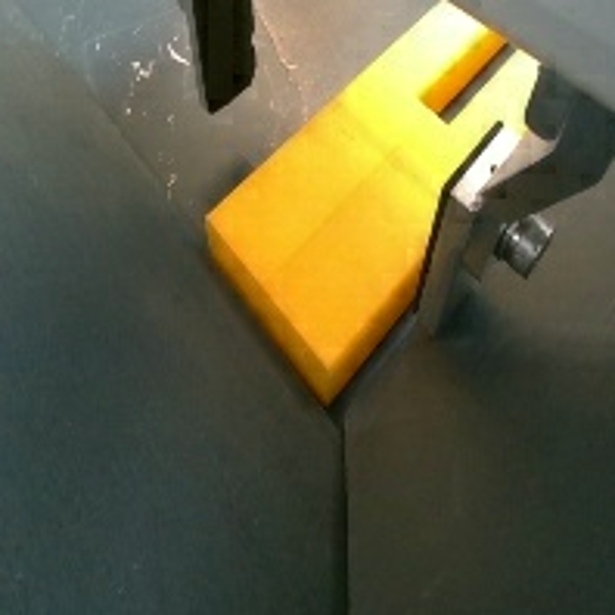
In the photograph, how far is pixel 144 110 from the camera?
0.187 metres

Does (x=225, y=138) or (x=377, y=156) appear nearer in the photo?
(x=377, y=156)

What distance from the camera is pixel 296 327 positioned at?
0.422 feet

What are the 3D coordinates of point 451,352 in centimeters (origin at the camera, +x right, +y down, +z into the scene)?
(3.8, 0.9, 13.0)

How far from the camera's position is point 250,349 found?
133 mm

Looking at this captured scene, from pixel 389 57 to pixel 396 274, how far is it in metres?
0.072

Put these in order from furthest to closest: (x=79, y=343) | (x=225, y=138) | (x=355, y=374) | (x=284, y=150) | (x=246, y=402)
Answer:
(x=225, y=138) → (x=284, y=150) → (x=355, y=374) → (x=246, y=402) → (x=79, y=343)

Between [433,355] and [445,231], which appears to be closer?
[445,231]

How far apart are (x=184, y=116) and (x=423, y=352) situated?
0.377 feet

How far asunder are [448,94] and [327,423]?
107 mm

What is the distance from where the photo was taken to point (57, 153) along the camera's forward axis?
13.7 cm

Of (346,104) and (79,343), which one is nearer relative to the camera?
(79,343)

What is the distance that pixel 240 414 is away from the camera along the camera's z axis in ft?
0.372

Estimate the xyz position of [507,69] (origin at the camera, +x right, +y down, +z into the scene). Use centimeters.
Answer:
(7.5, -6.7, 17.8)

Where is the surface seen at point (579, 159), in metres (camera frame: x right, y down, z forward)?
(0.048, -0.020, 0.085)

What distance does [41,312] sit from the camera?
95 millimetres

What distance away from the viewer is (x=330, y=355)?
4.98 inches

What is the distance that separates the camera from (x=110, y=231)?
0.128 m

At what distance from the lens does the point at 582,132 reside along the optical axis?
3.25 inches

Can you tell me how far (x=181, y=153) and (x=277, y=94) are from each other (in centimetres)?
4.3

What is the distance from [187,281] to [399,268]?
60 mm

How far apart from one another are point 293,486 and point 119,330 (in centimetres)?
4.6

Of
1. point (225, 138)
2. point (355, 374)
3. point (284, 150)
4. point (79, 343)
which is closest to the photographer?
point (79, 343)
